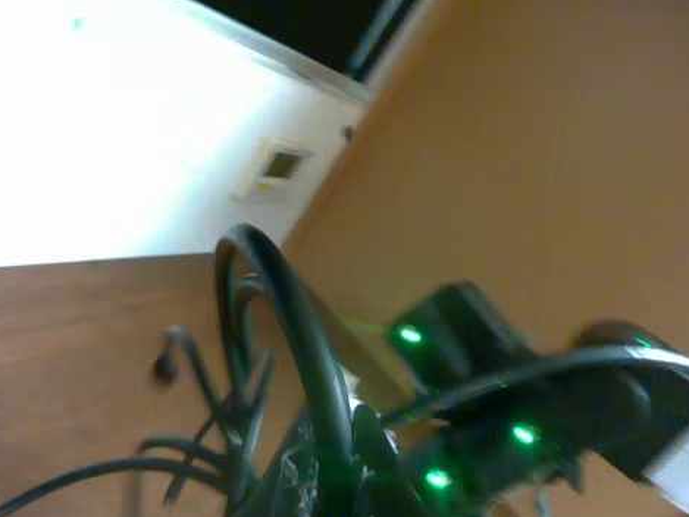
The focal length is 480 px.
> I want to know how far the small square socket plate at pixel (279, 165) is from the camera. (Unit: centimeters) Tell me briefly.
Looks like 86.5 centimeters.
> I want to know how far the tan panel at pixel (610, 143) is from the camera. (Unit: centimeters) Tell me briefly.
Looks like 72.9 centimeters.
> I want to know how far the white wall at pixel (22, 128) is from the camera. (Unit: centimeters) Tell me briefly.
Looks like 50.8 centimeters.
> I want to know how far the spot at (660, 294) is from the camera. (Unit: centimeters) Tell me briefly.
Looks like 70.2 centimeters.
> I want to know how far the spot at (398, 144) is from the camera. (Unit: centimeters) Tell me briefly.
Looks like 92.2 centimeters.
